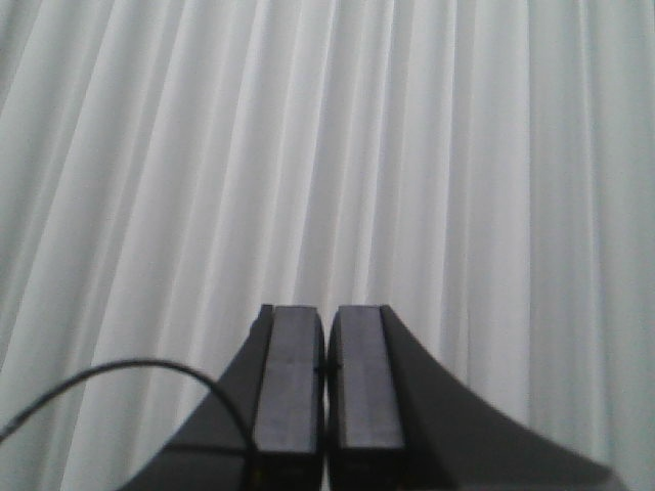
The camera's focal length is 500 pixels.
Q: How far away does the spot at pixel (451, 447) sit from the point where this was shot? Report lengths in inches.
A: 2.5 inches.
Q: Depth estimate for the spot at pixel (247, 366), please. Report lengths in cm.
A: It's roughly 8.9 centimeters from the lens.
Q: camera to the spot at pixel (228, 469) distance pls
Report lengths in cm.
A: The depth is 6.3 centimeters.
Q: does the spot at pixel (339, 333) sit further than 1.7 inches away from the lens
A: Yes.
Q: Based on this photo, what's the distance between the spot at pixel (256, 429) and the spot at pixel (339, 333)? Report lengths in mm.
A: approx 34 millimeters
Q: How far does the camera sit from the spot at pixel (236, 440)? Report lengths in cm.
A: Its depth is about 6.9 centimeters.
